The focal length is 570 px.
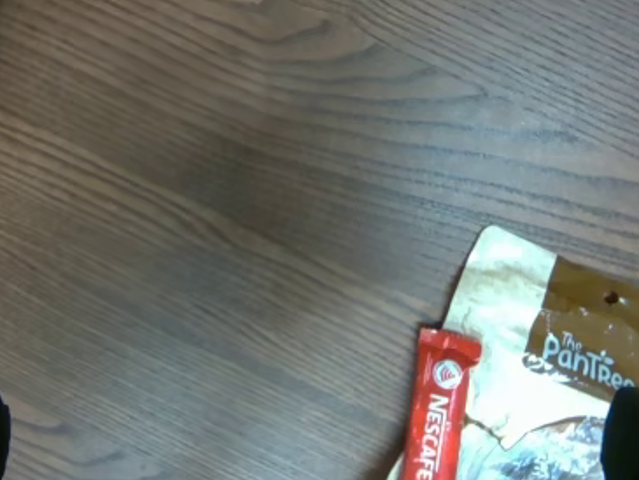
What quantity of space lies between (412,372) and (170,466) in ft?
0.52

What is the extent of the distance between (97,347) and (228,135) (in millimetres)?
151

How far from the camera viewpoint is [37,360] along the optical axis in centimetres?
34.3

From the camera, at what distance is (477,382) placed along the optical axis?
0.32 metres

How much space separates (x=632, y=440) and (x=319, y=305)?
0.25m

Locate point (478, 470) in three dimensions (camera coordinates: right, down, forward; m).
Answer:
(0.089, 0.129, 0.326)

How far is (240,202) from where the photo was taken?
32.2 cm

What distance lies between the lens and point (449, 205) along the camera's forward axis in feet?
1.04

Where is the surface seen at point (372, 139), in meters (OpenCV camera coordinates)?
(0.029, -0.056, 0.314)

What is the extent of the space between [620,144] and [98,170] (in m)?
0.29

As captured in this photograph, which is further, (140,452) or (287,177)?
(140,452)

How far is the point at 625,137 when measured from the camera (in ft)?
1.01

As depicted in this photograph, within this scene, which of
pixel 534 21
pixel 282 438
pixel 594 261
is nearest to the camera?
pixel 534 21

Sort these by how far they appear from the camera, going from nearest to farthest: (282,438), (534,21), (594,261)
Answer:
1. (534,21)
2. (594,261)
3. (282,438)

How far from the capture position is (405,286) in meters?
0.33

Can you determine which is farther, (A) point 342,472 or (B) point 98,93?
(A) point 342,472

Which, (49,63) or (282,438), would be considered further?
(282,438)

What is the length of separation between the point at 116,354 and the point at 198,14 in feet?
0.67

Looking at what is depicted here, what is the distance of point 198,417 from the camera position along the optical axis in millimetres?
346

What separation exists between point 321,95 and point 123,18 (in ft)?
0.39

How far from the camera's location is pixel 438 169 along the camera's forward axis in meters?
0.32

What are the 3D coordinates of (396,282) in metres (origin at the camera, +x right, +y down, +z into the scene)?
(0.043, 0.024, 0.327)

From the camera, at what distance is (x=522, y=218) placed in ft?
1.04
